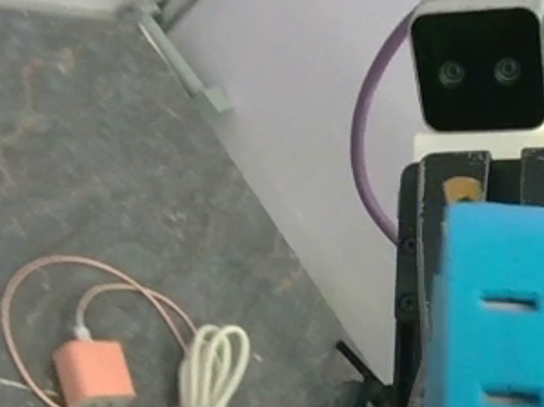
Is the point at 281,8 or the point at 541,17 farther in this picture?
the point at 281,8

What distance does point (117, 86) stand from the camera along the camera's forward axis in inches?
32.52

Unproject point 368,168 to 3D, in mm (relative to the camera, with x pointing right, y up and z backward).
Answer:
(105, 38, -856)

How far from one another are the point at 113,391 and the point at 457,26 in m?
0.404

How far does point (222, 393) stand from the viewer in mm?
627

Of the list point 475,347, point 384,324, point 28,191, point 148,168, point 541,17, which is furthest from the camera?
point 384,324

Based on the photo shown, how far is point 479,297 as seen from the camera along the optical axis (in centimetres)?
10.7

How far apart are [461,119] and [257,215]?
1.971 ft

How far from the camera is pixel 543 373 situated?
0.099 m

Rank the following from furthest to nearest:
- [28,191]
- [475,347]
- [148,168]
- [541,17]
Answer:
[148,168] > [28,191] > [541,17] > [475,347]

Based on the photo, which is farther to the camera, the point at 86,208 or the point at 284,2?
the point at 284,2

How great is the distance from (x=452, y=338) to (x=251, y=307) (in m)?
0.665

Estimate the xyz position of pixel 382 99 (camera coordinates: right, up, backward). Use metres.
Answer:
(0.117, 0.109, -0.837)

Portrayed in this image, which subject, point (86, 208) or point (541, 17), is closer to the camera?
point (541, 17)

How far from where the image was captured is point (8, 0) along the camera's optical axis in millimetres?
794

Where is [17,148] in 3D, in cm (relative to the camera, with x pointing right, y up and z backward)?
(-19.0, 4.0, -68.7)

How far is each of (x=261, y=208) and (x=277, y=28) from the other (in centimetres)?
19.5

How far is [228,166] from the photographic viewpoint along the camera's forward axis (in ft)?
2.870

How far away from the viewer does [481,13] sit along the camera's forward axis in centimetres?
24.1

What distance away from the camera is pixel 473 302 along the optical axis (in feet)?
0.348

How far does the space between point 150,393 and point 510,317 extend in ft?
1.783

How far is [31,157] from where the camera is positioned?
69.0 centimetres

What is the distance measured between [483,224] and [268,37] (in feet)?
2.655
